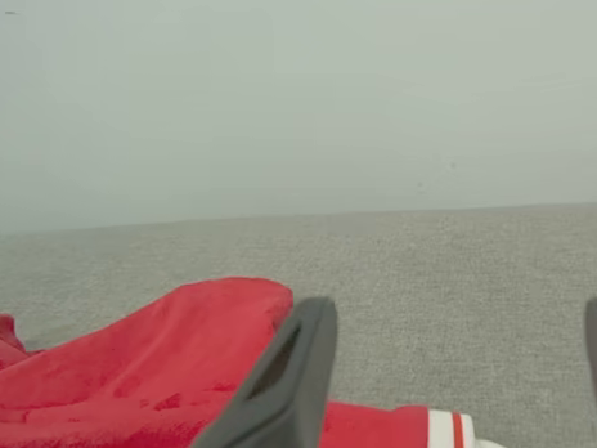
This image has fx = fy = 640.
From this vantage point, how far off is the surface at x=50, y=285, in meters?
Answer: 0.508 m
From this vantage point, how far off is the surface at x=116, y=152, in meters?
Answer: 0.758 m
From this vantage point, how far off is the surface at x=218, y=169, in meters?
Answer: 0.728 m
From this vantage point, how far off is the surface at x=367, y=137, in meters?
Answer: 0.654 m
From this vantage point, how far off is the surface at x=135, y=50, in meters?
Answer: 0.687 m
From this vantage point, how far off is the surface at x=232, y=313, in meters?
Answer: 0.362 m
